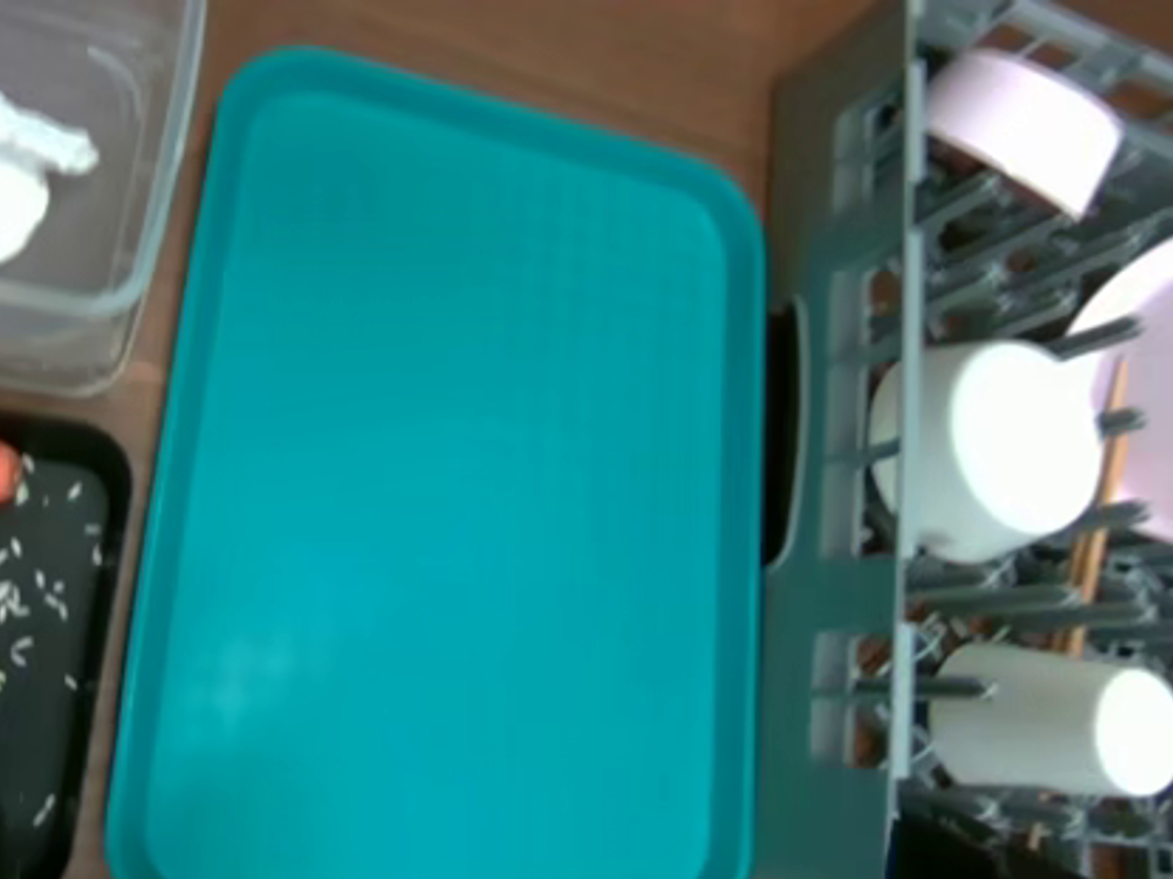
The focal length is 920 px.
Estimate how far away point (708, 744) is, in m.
0.470
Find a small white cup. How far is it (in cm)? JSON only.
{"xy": [1081, 730], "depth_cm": 40.7}
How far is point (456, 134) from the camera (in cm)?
48.2
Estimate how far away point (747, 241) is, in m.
0.516
